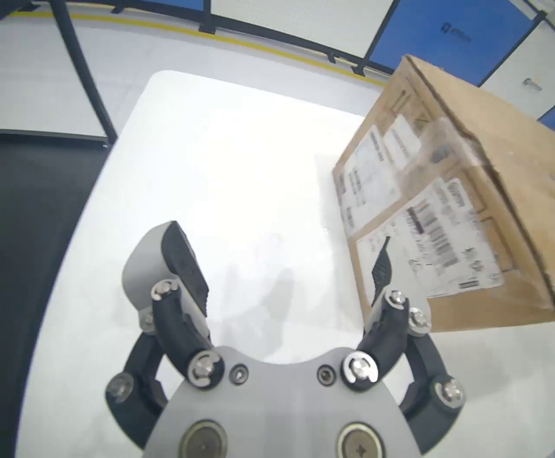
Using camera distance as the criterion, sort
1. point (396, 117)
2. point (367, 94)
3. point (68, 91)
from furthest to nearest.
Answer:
1. point (367, 94)
2. point (68, 91)
3. point (396, 117)

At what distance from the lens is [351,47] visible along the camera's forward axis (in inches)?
73.41

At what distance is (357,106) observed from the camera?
69.54 inches

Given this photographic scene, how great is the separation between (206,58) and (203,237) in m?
1.867

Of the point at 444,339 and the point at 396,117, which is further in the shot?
the point at 444,339

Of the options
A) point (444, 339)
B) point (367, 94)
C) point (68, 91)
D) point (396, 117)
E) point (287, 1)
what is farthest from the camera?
point (367, 94)

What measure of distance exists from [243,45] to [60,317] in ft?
7.492

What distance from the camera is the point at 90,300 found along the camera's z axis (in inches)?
6.80

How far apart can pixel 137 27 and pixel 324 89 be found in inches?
60.19

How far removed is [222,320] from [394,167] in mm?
223

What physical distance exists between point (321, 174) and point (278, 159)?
0.232 ft

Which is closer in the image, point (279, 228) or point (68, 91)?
point (279, 228)

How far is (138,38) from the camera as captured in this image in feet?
4.494

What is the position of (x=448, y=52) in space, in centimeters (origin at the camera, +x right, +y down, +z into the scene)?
(163.7, -176.3, 186.6)

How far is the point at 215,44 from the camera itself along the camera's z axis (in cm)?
161.1

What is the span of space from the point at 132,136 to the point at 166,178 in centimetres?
8.2

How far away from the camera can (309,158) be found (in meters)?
0.329

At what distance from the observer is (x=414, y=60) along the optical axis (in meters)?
0.185

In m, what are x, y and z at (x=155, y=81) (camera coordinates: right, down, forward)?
(-0.205, -0.236, 0.316)

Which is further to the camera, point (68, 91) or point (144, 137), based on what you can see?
point (68, 91)

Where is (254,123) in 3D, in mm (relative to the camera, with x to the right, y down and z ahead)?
(-47, -171, 333)

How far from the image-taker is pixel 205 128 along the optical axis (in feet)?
0.985

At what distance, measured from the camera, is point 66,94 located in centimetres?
95.2
